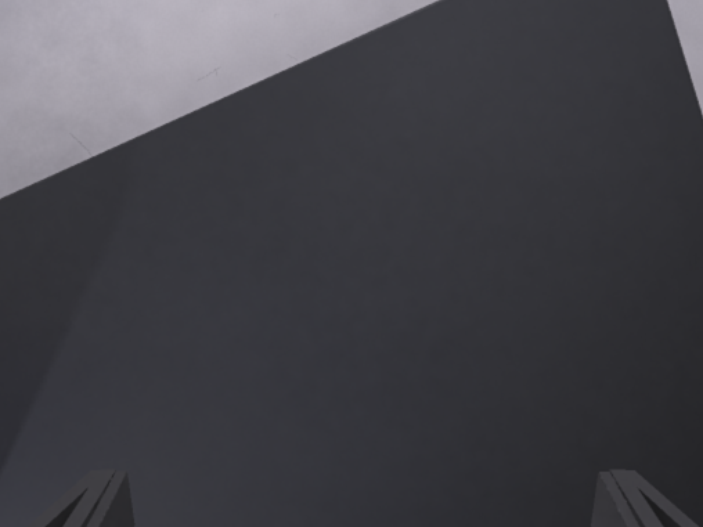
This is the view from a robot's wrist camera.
Q: Tell me how far into the scene the spot at (35, 446) sits, measured from the camera.
(A) 20.8 cm
(B) 45.6 cm
(C) 4.3 cm
(D) 9.5 cm
A: (A) 20.8 cm
Q: Checking: how far is the box at (382, 309) from the spot at (508, 186)?
(A) 2.9 cm
(B) 1.6 cm
(C) 5.4 cm
A: (C) 5.4 cm
Q: Quick one: depth of the spot at (638, 287)?
(A) 32.0 cm
(B) 21.7 cm
A: (B) 21.7 cm
Q: From this vantage point, how far off is the box at (382, 309)?
(A) 11.9 cm
(B) 21.0 cm
(C) 6.7 cm
A: (B) 21.0 cm
Q: How far does the spot at (508, 186) lie from the point of view of this shot?
(A) 20.5 cm
(B) 34.4 cm
(C) 12.3 cm
(D) 7.3 cm
A: (A) 20.5 cm
Q: How far away from the viewer does the spot at (630, 242) sit?
(A) 12.4 cm
(B) 21.3 cm
A: (B) 21.3 cm
Q: What's the camera's distance to the spot at (422, 512)?
(A) 22.7 cm
(B) 147.8 cm
(C) 79.1 cm
(D) 42.3 cm
A: (A) 22.7 cm
